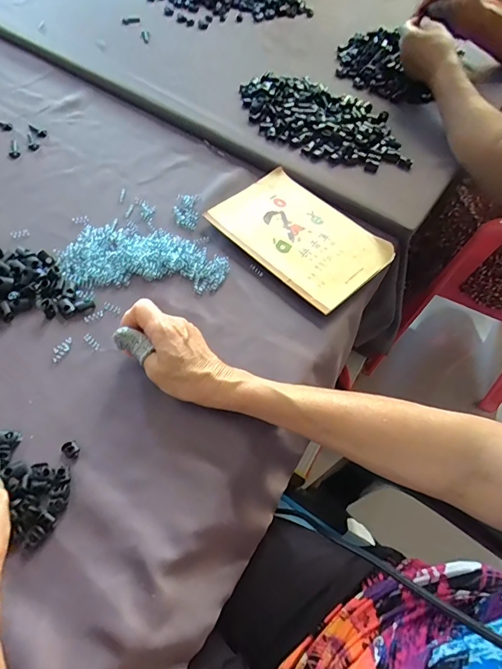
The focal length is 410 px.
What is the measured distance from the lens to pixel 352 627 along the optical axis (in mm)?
335

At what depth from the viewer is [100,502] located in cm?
34.9

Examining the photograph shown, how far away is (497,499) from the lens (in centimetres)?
29.5

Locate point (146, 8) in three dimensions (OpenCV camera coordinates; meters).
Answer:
(-0.219, -0.685, 0.868)

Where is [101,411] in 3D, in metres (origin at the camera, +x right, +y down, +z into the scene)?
(-0.143, 0.073, 0.394)

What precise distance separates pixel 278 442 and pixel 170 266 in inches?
9.32

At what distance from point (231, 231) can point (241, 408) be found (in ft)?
0.820

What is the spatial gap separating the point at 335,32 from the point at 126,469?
106.8 cm

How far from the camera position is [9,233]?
51.0 centimetres

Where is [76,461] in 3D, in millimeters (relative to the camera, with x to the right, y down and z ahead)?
(-155, 112, 367)

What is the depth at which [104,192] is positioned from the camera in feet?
1.859

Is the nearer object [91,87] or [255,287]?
[255,287]

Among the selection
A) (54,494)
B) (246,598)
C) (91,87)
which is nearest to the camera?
(54,494)

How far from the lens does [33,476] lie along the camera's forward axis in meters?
0.351

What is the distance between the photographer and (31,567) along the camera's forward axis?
12.60 inches

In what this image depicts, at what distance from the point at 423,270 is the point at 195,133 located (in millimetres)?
504

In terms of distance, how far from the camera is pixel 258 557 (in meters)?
0.418

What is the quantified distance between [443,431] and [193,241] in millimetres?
357

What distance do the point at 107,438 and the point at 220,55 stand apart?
0.711m

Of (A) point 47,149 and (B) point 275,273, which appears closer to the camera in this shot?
(B) point 275,273

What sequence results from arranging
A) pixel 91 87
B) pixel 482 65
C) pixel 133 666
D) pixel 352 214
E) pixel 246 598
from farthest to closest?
1. pixel 482 65
2. pixel 91 87
3. pixel 352 214
4. pixel 246 598
5. pixel 133 666

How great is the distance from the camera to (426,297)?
81.9 centimetres

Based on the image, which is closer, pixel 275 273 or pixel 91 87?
pixel 275 273
